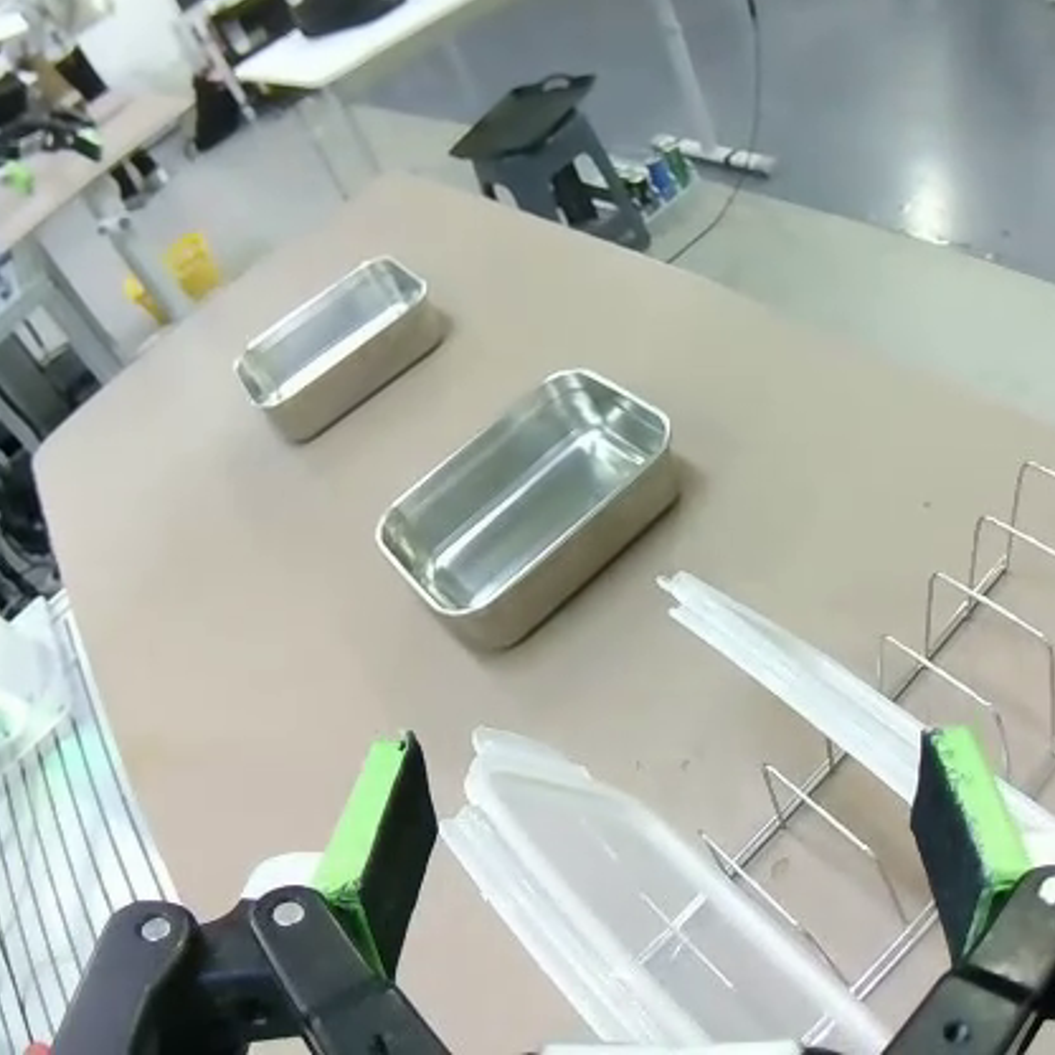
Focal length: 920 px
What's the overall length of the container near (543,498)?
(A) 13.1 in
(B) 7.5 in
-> (B)
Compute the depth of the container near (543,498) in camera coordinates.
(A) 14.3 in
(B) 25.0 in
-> (B)
